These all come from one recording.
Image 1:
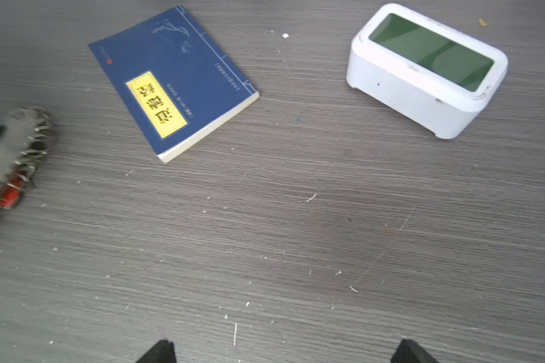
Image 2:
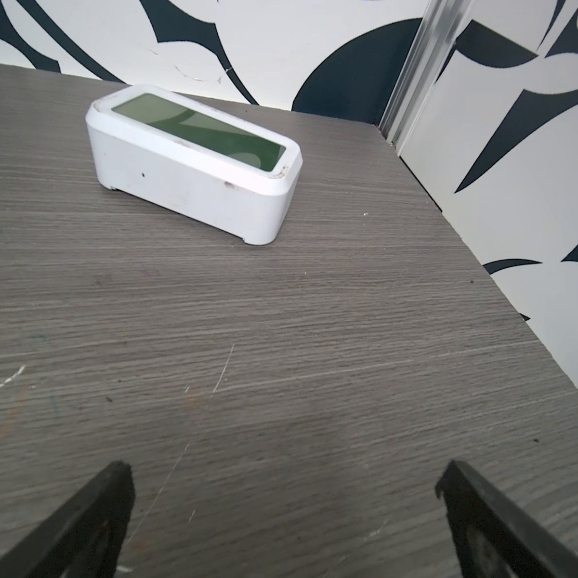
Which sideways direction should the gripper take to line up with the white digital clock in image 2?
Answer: left
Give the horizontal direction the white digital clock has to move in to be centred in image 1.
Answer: left
